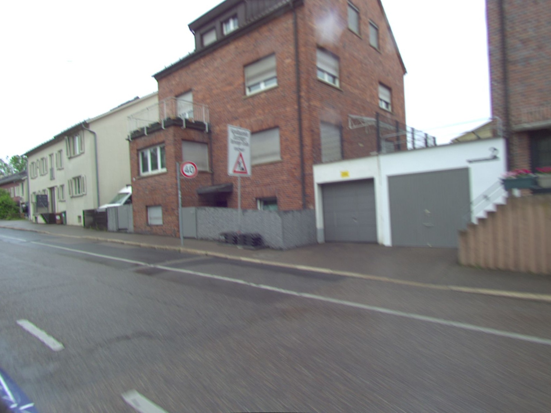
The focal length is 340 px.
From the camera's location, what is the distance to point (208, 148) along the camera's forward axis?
16063mm

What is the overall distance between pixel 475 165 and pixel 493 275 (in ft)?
10.9

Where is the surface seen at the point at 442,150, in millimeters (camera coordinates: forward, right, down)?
(9661, 4662, -1534)

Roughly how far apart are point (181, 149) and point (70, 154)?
13493 millimetres

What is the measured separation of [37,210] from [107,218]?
15370mm

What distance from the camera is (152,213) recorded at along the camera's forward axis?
16151 millimetres

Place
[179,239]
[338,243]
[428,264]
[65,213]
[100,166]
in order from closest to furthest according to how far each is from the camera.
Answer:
[428,264] → [338,243] → [179,239] → [100,166] → [65,213]

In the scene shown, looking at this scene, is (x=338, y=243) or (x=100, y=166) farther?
(x=100, y=166)

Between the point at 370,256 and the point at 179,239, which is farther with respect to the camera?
the point at 179,239

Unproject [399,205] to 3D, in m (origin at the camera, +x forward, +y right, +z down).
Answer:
(10.52, 3.77, -0.04)

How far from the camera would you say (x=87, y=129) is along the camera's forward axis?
70.6ft

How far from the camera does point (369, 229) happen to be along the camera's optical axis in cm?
1152

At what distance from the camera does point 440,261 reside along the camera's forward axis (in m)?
8.08

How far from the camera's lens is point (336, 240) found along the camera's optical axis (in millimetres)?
12290

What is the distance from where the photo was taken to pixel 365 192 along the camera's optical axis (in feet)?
38.0

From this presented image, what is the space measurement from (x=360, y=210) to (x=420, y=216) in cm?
206

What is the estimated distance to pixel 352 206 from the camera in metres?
11.9

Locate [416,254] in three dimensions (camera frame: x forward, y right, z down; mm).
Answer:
(9084, 3708, 1232)

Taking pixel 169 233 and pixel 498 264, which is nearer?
pixel 498 264

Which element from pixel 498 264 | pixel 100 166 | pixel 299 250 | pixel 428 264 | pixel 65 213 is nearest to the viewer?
pixel 498 264

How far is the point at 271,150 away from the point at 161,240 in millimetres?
5776

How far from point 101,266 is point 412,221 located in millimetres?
19580

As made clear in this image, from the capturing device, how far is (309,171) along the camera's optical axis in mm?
12545
